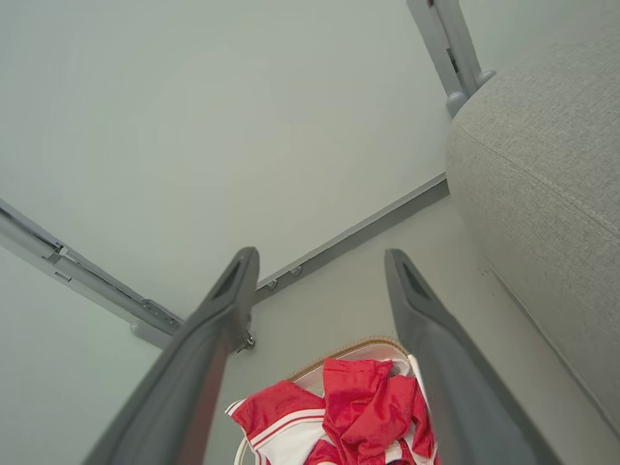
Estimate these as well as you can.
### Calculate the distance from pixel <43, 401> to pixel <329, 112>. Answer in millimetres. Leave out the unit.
840

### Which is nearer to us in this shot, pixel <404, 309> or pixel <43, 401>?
pixel <404, 309>

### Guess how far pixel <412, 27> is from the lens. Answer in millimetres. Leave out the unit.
635

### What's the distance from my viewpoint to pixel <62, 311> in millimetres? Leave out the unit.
734

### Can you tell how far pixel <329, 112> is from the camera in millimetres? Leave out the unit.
712

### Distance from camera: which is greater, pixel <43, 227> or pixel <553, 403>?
pixel <43, 227>

